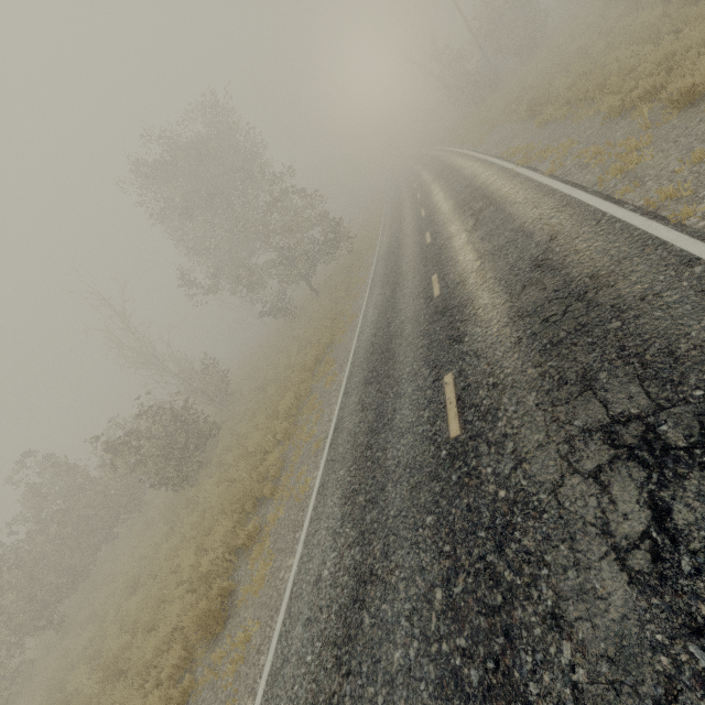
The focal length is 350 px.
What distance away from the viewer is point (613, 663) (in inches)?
96.0

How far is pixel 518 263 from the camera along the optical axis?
7.24m

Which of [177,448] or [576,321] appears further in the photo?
[177,448]

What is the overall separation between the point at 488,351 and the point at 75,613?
23.1 m

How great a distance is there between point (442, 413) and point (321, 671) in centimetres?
370

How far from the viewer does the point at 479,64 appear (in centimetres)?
3306

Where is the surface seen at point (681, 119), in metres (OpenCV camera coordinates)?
(6.31, -4.47, 6.77)

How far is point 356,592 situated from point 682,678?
11.0 feet

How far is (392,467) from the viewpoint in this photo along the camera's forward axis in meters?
5.79

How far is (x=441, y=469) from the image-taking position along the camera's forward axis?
491 cm

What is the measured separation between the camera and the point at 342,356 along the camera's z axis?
13055 mm

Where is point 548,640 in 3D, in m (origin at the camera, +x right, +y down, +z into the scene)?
(1.54, 2.28, 2.79)

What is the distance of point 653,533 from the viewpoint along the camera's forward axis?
9.04 ft

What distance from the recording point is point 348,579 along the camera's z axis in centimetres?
489

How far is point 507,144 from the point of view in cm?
1566

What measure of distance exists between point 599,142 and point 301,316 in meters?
20.7

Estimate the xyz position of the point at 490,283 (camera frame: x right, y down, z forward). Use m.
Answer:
(2.94, -1.47, 7.51)

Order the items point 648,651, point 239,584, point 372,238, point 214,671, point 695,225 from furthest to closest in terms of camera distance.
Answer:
point 372,238, point 239,584, point 214,671, point 695,225, point 648,651

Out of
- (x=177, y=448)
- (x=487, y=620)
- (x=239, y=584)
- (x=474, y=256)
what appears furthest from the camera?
(x=177, y=448)

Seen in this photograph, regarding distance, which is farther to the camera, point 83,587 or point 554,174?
point 83,587

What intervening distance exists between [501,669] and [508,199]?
10.7 metres

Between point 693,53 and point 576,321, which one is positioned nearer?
point 576,321

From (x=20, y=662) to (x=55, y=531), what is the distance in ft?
17.2
